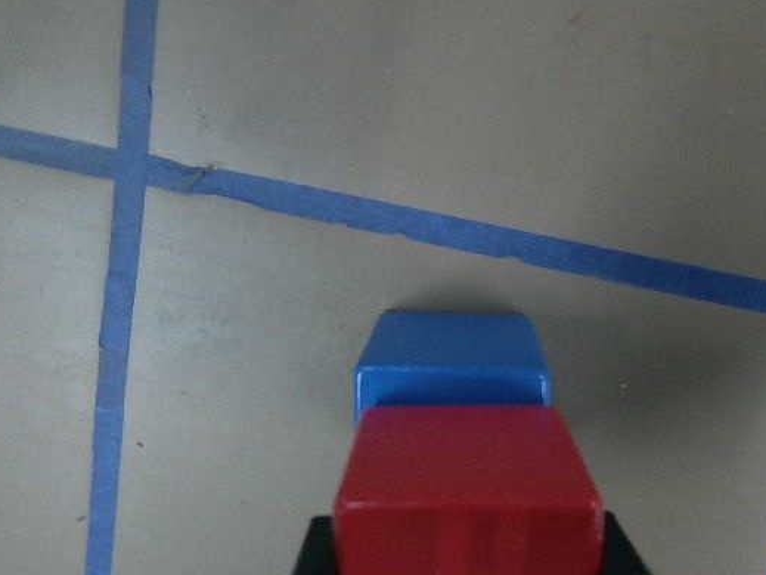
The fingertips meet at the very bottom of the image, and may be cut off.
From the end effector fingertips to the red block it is 39mm.
